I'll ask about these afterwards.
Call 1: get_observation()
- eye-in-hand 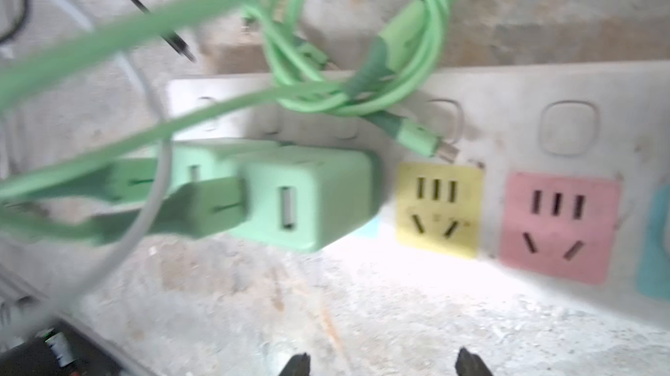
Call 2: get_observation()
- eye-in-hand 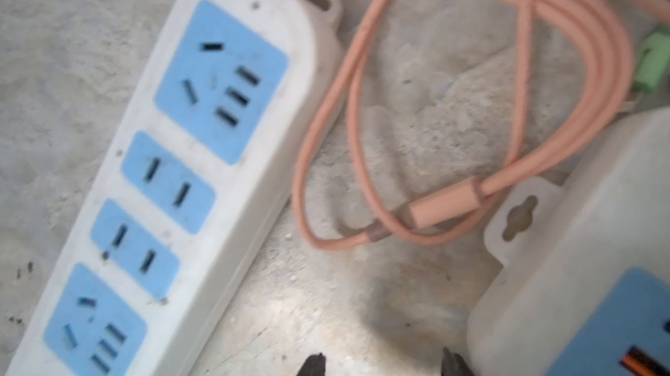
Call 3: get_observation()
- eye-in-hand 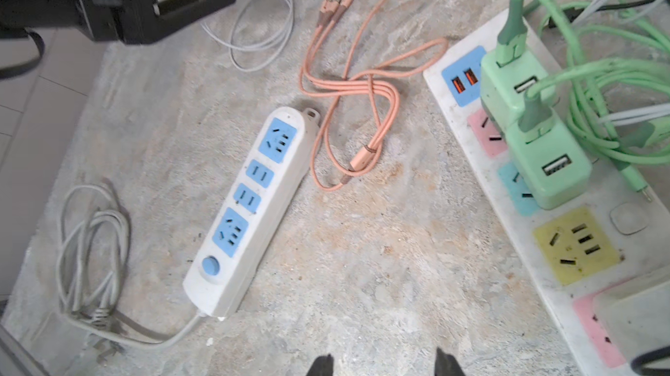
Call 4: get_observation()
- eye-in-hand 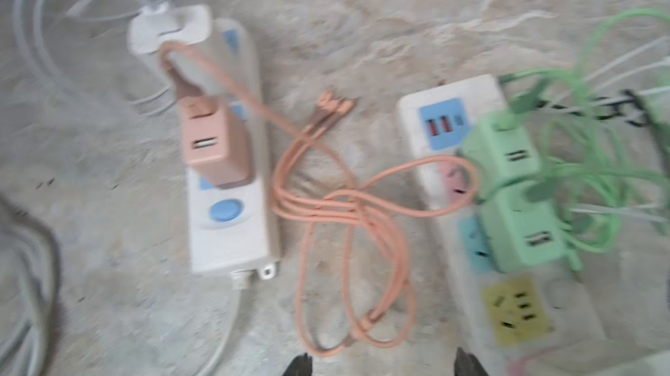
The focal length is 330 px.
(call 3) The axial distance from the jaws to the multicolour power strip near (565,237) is 9.6 cm.
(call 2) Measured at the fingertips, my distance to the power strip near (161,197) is 8.3 cm.
